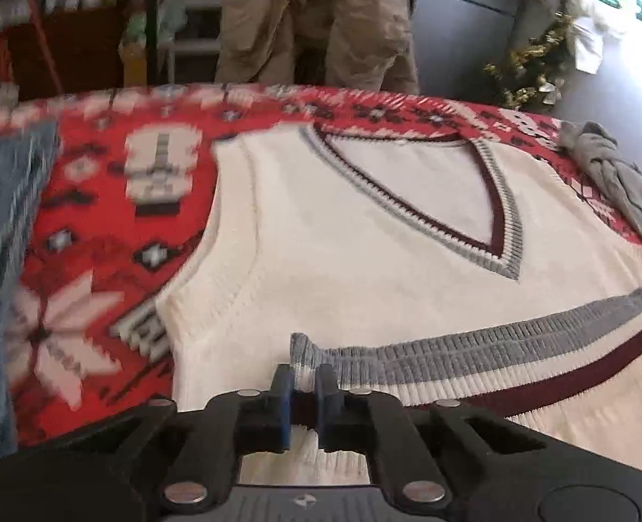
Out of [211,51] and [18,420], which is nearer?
[18,420]

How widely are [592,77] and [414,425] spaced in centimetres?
162.5

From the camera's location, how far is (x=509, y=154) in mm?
397

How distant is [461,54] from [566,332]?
1.613 meters

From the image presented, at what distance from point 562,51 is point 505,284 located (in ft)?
4.840

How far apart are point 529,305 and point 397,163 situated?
0.567 ft

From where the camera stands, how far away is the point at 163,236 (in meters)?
0.237

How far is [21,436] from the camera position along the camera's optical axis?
0.128m

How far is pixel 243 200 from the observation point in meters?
0.258

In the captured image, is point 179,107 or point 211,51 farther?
point 211,51

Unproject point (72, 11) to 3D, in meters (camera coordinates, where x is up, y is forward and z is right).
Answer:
(0.948, 1.080, -0.908)

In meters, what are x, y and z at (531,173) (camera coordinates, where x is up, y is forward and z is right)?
(0.095, 0.382, 0.223)

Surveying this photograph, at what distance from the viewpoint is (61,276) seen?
199 millimetres

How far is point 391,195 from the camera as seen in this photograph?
301 millimetres

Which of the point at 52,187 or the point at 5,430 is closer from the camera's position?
the point at 5,430

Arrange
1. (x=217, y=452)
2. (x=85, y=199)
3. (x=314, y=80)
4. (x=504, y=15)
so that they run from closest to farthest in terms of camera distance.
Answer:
(x=217, y=452), (x=85, y=199), (x=314, y=80), (x=504, y=15)

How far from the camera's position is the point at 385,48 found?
91.2 centimetres

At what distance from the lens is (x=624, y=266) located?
0.283 m

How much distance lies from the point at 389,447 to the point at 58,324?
0.595 ft

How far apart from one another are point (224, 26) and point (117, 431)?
106.0 cm

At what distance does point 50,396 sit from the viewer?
14.7 cm

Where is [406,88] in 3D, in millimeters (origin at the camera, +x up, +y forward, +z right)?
(504, 1089, 252)

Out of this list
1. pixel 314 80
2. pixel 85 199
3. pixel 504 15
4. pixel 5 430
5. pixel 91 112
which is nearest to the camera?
pixel 5 430
